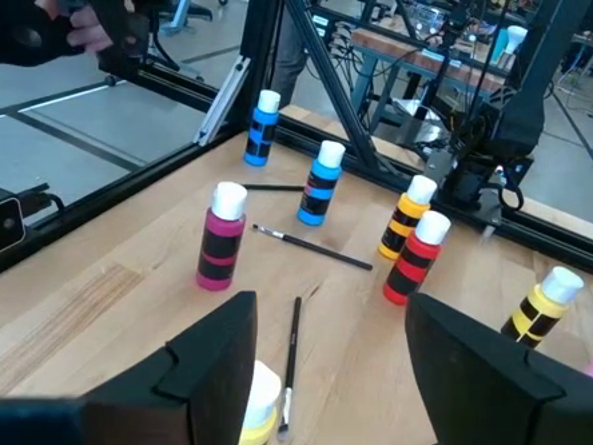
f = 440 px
Input: In the camera view, is neither 'the gripper is left of the pink black-banded bottle at (225, 215)' nor 'the pink black-banded bottle at (225, 215) is right of the gripper' false?
Output: no
Input: If the robot pushed the yellow bottle at (414, 201) sideways toward the pink black-banded bottle at (225, 215), would it push to the right or left, as seen by the camera?
Output: left
